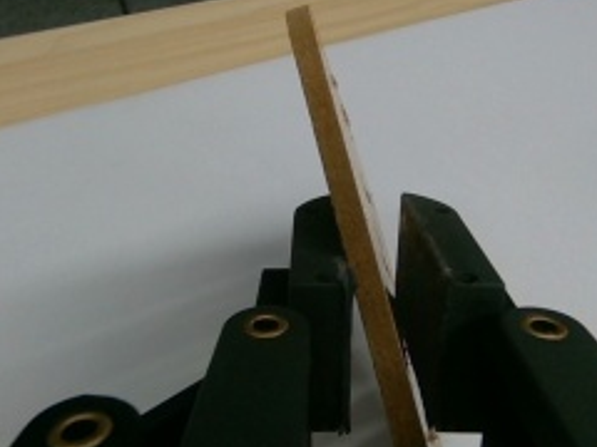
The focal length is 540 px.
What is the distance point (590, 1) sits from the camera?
0.398 meters

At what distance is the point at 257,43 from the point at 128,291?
0.645ft

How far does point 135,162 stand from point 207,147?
0.114 ft

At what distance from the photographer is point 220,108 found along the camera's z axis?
0.283m

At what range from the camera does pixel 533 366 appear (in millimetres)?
63

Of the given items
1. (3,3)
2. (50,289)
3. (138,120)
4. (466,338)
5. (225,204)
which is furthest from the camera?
(3,3)

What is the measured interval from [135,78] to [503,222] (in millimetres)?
220

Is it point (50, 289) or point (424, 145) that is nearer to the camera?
point (50, 289)

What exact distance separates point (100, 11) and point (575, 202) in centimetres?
138.7

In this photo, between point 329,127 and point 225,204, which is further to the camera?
point 225,204

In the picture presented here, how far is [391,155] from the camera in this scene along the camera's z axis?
281mm

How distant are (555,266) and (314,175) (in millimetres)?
125

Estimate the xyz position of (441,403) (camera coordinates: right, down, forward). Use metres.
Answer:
(0.022, 0.027, 0.081)

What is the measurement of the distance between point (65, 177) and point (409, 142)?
6.73 inches

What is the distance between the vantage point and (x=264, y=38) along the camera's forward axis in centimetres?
35.1

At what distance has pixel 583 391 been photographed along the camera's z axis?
59 millimetres

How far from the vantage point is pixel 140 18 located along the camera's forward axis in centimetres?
34.5

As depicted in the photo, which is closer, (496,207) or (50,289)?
(50,289)

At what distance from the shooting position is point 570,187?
285mm

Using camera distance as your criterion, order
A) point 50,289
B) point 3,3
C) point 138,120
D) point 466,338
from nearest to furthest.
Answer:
point 466,338, point 50,289, point 138,120, point 3,3

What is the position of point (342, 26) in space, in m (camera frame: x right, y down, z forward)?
(0.031, -0.138, 0.370)

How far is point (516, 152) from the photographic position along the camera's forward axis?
0.967 feet

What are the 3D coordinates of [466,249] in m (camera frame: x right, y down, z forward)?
(0.027, 0.004, 0.087)
